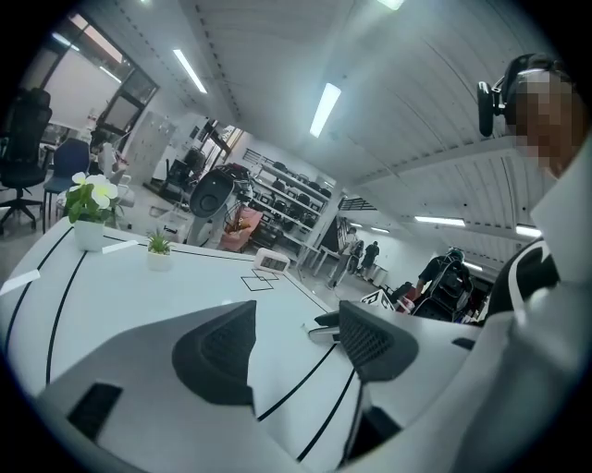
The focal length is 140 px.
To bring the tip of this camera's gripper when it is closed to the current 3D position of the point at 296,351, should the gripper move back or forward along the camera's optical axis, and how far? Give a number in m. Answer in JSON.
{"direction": "forward", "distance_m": 0.137}

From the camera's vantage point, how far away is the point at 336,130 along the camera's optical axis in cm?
223.7

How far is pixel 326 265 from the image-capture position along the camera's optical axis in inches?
179.42

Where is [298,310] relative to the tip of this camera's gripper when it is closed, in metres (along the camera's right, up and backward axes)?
(-0.007, -0.179, -0.291)

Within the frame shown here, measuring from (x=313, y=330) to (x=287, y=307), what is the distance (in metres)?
0.113

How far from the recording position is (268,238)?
297.7 centimetres

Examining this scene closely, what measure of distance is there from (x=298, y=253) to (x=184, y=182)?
15.677 feet

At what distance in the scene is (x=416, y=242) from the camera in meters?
4.024

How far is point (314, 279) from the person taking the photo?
10.729ft

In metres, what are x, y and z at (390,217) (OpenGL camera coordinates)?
(3.020, 0.589, -4.058)

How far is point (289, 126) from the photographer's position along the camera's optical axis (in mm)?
2706

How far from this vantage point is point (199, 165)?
453.0 centimetres

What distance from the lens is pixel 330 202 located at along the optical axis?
145.73 inches

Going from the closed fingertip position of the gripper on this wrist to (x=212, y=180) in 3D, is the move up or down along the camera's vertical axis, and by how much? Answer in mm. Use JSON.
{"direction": "up", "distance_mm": 559}

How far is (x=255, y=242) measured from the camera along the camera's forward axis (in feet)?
9.786

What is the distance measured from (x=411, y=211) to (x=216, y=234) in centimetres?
453.3

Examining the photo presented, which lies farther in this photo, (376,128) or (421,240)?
(421,240)

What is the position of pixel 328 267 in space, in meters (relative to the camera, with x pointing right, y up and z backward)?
(1.023, -1.063, -4.526)

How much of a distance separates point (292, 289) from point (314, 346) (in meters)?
0.251

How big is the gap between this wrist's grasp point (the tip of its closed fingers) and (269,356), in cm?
20.7

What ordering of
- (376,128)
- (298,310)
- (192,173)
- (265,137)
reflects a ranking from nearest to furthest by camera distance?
(298,310) → (376,128) → (265,137) → (192,173)

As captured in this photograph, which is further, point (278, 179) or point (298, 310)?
point (278, 179)

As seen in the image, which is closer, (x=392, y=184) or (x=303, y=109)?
(x=303, y=109)

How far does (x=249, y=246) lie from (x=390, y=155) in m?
3.408

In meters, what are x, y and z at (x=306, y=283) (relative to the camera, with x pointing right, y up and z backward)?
(0.182, -1.008, -2.860)

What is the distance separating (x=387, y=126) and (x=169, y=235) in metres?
3.391

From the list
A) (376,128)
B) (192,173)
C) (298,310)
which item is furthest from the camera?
(192,173)
